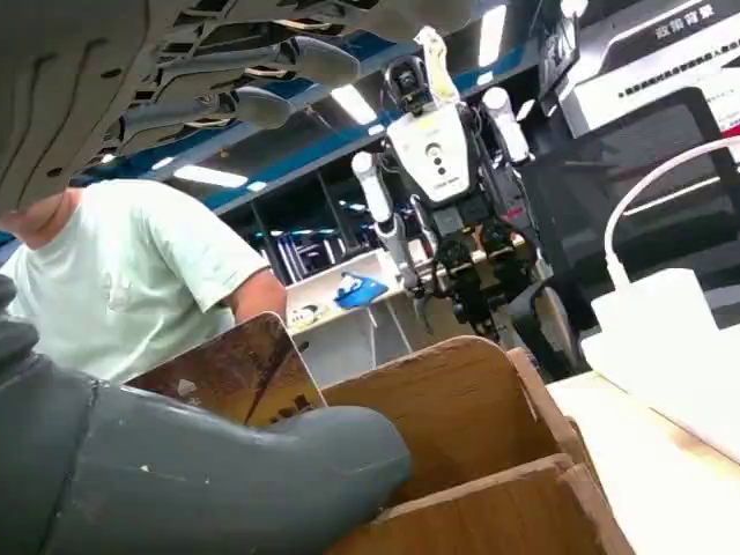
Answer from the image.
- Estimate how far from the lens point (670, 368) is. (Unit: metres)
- 0.275 metres.
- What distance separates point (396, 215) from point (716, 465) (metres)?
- 2.123 metres.
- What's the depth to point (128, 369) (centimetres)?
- 85.7 centimetres.
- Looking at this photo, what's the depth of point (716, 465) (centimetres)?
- 23.8 centimetres.
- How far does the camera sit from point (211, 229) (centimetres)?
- 86.1 centimetres.
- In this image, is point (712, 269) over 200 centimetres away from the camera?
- No.
